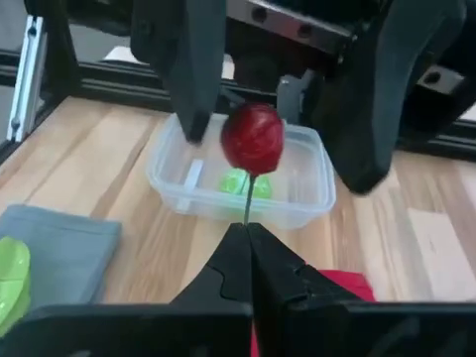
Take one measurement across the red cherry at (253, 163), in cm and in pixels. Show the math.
Physical size ≈ 1.6 cm
Edges: (228, 163), (279, 163)
Apparent size = 279 - 228 = 51 px
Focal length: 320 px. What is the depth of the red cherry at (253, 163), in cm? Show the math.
Depth = focal length · physical size / apparent size = 320 · 1.6 / 51 = 10.0 cm
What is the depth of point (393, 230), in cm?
33.0
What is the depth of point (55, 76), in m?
0.432
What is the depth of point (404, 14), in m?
0.106
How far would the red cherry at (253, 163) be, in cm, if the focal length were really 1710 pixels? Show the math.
Depth = focal length · physical size / apparent size = 1710 · 1.6 / 51 = 53.6 cm
